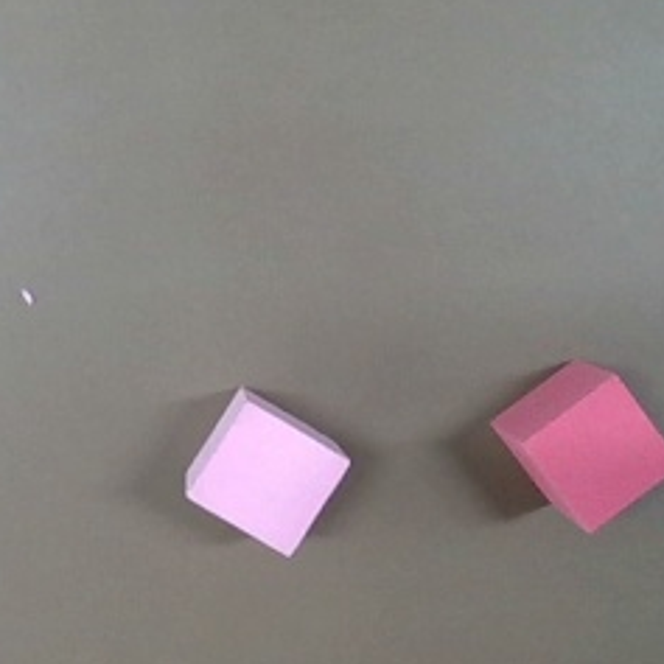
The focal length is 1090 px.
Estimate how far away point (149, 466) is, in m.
0.613
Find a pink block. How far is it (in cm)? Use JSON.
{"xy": [267, 474], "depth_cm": 55.2}
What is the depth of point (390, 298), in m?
0.605
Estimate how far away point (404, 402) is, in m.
0.610
